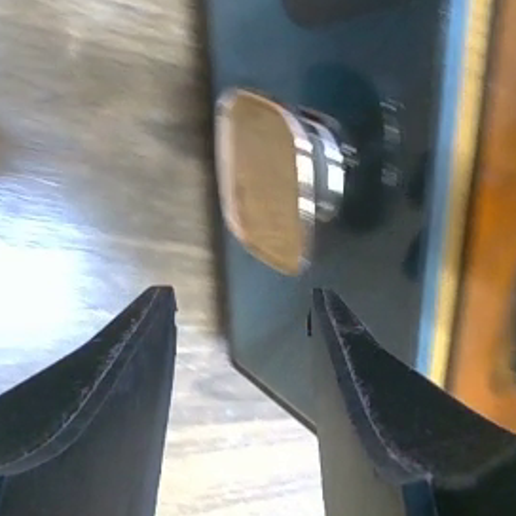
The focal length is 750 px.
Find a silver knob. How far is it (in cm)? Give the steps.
Pixel: (268, 179)
Edges: (216, 166), (341, 205)
Size in the image = √((341 − 216)² + (205 − 166)²) = 131 px
Physical size ≈ 2.8 cm
Distance from the camera = focal length × physical size / size in the image = 750 × 2.8 / 131 = 16.0 cm
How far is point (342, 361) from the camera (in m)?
0.10
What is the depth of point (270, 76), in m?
0.16
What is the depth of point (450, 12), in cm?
12.0
